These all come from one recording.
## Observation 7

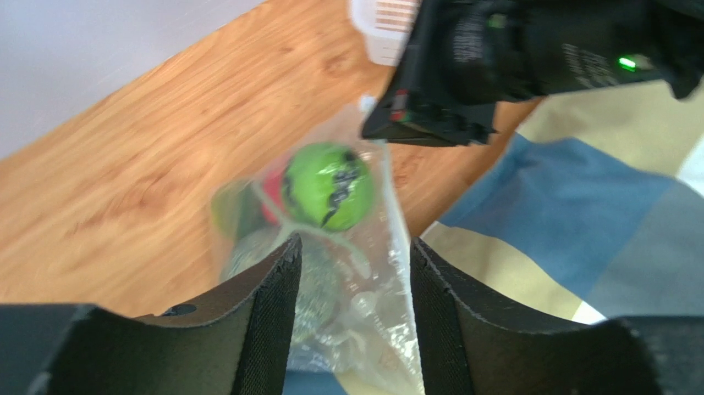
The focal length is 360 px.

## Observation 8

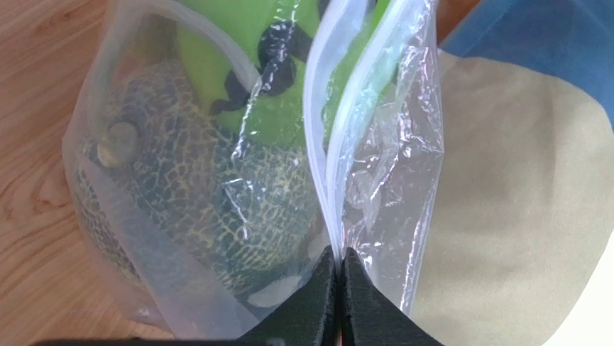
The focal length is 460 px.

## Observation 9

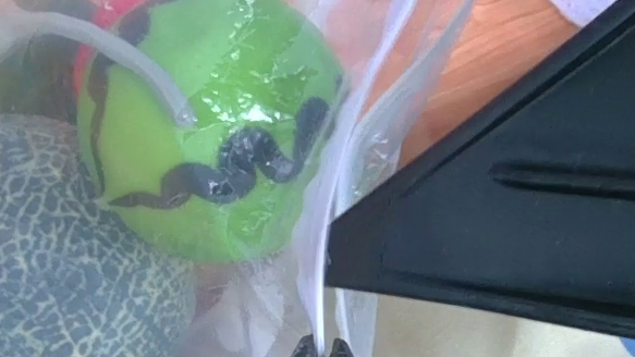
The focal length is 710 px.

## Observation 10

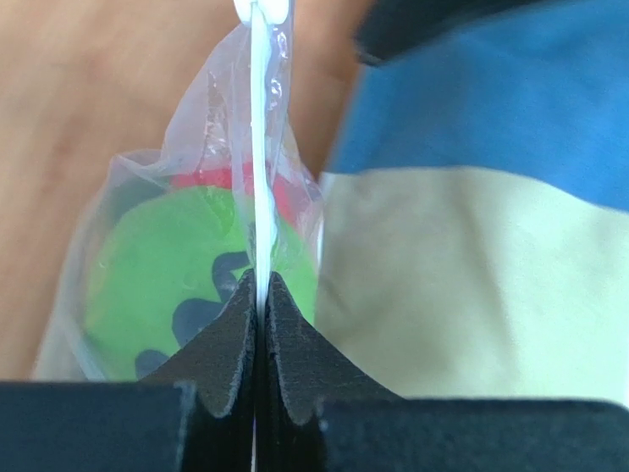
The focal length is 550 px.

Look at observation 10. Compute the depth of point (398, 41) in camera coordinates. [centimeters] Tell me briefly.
Close to 13.8 cm.
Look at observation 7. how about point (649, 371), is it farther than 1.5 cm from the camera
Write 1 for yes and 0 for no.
1
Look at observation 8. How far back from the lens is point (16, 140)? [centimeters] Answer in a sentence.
The camera is 26.1 cm from point (16, 140).
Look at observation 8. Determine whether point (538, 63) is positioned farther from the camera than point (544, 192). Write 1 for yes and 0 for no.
1
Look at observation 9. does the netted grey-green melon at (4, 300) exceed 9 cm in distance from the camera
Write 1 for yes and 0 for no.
1
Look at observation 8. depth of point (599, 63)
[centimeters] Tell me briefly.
Depth: 30.2 cm.
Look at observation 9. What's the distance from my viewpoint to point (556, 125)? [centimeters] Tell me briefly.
12.0 cm.
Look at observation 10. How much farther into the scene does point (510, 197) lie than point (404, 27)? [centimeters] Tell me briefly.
About 13.1 cm.
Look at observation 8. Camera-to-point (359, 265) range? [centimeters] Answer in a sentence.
The camera is 12.6 cm from point (359, 265).
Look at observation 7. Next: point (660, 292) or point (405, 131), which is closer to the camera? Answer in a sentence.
That's point (405, 131).
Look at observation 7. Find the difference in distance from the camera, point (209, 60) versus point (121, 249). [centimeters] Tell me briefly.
Looks like 8.1 cm.
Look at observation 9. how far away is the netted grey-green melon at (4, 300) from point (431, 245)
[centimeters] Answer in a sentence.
They're about 12.1 cm apart.
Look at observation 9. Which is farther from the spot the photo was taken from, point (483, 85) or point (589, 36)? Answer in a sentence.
That's point (483, 85).
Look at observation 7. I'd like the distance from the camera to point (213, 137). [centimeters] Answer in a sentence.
That's 47.3 cm.
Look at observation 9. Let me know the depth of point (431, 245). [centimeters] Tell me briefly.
Depth: 12.6 cm.
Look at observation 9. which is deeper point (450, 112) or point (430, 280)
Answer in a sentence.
Point (450, 112) is the farther one.
